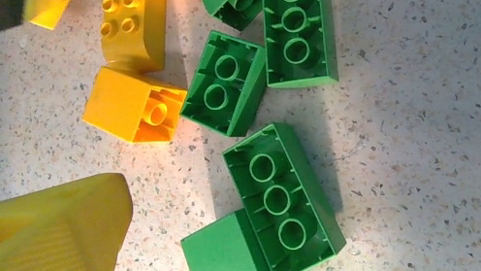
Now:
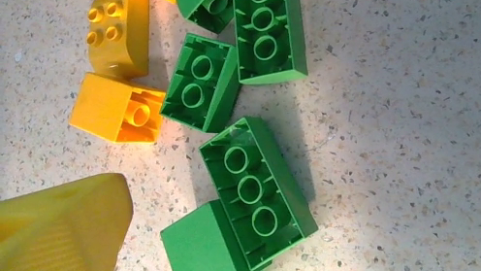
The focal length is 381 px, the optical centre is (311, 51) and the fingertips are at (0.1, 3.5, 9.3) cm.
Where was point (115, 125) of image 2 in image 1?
[132, 124]
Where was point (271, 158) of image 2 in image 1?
[299, 168]
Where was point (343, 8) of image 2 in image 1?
[378, 11]
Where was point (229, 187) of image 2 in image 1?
[253, 195]
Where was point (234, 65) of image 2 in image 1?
[261, 67]
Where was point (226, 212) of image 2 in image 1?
[251, 222]
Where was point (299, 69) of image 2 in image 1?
[332, 75]
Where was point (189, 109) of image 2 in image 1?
[212, 111]
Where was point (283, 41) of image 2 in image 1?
[314, 44]
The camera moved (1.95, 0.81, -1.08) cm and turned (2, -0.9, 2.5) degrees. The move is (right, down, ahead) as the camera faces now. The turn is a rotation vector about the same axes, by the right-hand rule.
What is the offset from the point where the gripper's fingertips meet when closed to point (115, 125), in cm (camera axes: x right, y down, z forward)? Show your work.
Same point in image 1: (132, 124)
Lens distortion: small
Without the rotation = (132, 124) rotated by (-2, 0.9, -2.5) degrees = (142, 145)
Parallax in x = 142 - 115 = 27 px
Pixels from centre = 142 - 311 = -169 px
Depth = (focal length * move right - pixels from centre * move ahead) / parallax = (381 * 1.95 - (-169) * (-1.08)) / 27 = (742.95 - 182.52) / 27 = 560.43 / 27 = 20.8 cm
Right of the camera: about -10.9 cm
Down from the camera: about 4.0 cm
Offset = (right, down, depth) - fingertips = (-10.9, 4.0, 20.8) - (0.1, 3.5, 9.3) = (-11.0, 0.5, 11.5) cm
If I closed now, would that point be between the fingertips? no
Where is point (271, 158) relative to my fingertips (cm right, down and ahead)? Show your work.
Same point in image 1: (299, 168)
Lens distortion: small
Without the rotation = (299, 168) rotated by (-2, 0.9, -2.5) degrees = (310, 183)
Parallax in x = 310 - 271 = 39 px
Pixels from centre = 310 - 311 = -1 px
Depth = (focal length * move right - pixels from centre * move ahead) / parallax = (381 * 1.95 - (-1) * (-1.08)) / 39 = (742.95 - 1.08) / 39 = 741.87 / 39 = 19.0 cm
Right of the camera = (x - centre x) * depth / focal length = (271 - 311) * 19.0 / 381 = -2.0 cm
Down from the camera = (y - centre y) * depth / focal length = (158 - 51) * 19.0 / 381 = 5.3 cm
Offset = (right, down, depth) - fingertips = (-2.0, 5.3, 19.0) - (0.1, 3.5, 9.3) = (-2.1, 1.8, 9.7) cm
If I closed now, would that point be between the fingertips? no
